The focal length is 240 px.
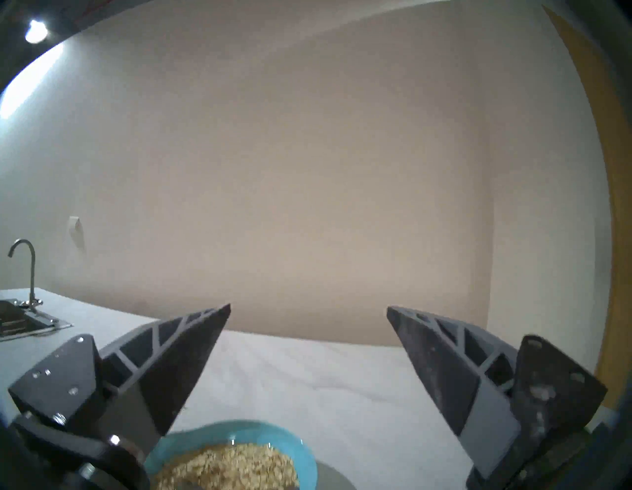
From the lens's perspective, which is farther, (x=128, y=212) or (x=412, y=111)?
(x=128, y=212)

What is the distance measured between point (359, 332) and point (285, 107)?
1.068 metres

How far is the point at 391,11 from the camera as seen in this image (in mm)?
1018

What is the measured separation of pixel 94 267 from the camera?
1122 mm

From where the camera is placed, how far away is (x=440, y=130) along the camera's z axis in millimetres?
1021

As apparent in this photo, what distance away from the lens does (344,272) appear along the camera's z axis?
3.417 ft

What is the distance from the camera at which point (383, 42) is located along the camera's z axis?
1029mm

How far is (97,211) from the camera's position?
1.132 metres

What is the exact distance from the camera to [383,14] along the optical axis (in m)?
1.021

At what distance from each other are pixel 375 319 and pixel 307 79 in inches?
44.79

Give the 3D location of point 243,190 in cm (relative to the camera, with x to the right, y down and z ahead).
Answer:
(-31.4, -23.7, 108.2)

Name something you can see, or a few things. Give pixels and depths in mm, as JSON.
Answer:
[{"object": "blue bowl", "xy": [236, 441], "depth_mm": 338}]

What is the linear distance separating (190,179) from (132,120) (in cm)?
51.8

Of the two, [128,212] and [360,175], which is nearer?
[360,175]

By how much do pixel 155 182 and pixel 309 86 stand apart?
2.880 feet

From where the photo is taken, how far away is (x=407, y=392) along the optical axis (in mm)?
567

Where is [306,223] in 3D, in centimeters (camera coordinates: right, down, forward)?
(-2.6, -8.4, 105.9)
